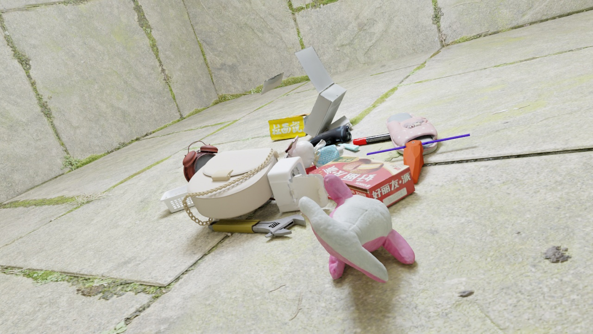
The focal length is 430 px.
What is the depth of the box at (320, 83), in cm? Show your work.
Edges: (311, 46), (321, 133)
Real size across the view ≈ 31.0 cm
Apparent size = sqrt((321 - 311)^2 + (133 - 46)^2) = 88 px
Depth = focal length * real size / apparent size = 430 * 31.0 / 88 = 151.5 cm
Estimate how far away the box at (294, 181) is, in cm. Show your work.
Edges: (269, 185), (323, 178)
Real size across the view ≈ 12.1 cm
Apparent size = sqrt((323 - 269)^2 + (185 - 178)^2) = 54 px
Depth = focal length * real size / apparent size = 430 * 12.1 / 54 = 96.4 cm
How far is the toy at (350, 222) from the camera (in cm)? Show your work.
Edges: (323, 176), (386, 281)
Real size across the view ≈ 18.8 cm
Apparent size = sqrt((386 - 323)^2 + (281 - 176)^2) = 122 px
Depth = focal length * real size / apparent size = 430 * 18.8 / 122 = 66.3 cm
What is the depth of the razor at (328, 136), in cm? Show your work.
Edges: (310, 142), (350, 132)
Real size across the view ≈ 13.3 cm
Apparent size = sqrt((350 - 310)^2 + (142 - 132)^2) = 41 px
Depth = focal length * real size / apparent size = 430 * 13.3 / 41 = 139.5 cm
